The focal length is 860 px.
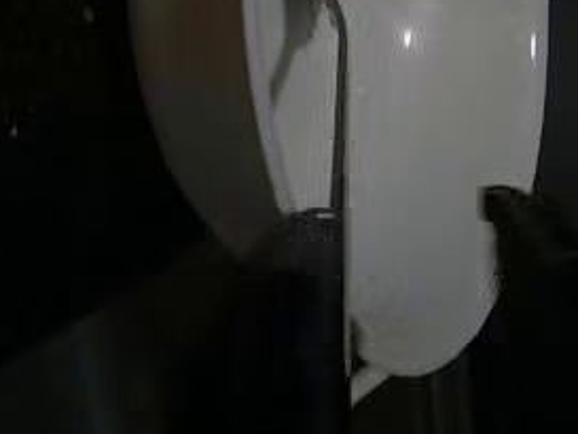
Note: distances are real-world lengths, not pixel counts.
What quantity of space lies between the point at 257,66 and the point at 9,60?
51 mm

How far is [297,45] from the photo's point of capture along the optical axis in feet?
0.681

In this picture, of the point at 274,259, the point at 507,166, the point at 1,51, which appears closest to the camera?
the point at 274,259

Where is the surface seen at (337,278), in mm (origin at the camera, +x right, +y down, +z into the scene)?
(5, 6, 93)

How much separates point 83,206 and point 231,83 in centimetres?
5.7

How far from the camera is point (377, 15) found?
0.239 m

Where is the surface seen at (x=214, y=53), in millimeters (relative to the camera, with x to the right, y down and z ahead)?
(-11, -24, 122)

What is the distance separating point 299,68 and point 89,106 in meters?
0.063

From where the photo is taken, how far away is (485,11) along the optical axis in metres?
0.247

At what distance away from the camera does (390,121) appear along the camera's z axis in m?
0.238

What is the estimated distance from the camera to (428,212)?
0.229m

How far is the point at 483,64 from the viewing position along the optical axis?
248mm

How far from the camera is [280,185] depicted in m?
0.126

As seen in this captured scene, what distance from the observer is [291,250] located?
0.311ft

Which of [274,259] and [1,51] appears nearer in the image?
[274,259]

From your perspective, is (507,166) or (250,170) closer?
(250,170)

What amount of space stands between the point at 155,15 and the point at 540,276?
0.071 m

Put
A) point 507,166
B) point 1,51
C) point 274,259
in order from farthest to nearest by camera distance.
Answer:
point 507,166, point 1,51, point 274,259

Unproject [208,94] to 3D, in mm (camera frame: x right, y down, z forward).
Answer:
(-12, -18, 127)

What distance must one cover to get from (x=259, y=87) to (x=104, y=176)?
6.0 centimetres

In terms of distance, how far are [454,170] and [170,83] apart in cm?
12.5

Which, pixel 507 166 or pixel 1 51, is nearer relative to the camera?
pixel 1 51

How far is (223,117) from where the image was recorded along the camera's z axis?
0.414ft
